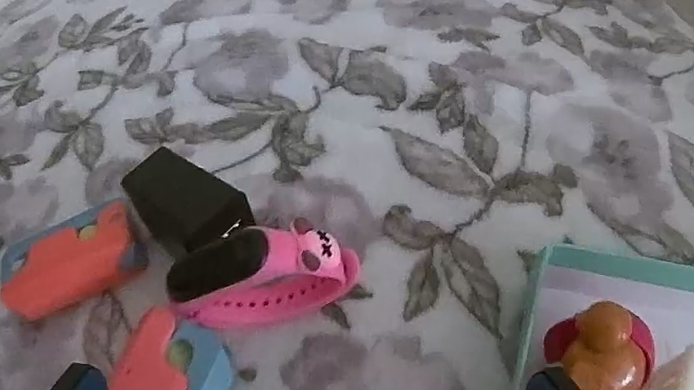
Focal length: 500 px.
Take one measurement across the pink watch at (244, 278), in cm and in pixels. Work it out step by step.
Real span ≈ 6.7 cm
Edges: (167, 290), (359, 261)
Span in pixels = sqrt((359 - 167)^2 + (290 - 261)^2) = 194 px
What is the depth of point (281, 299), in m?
0.19
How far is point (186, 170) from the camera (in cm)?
19.2
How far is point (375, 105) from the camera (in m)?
0.25
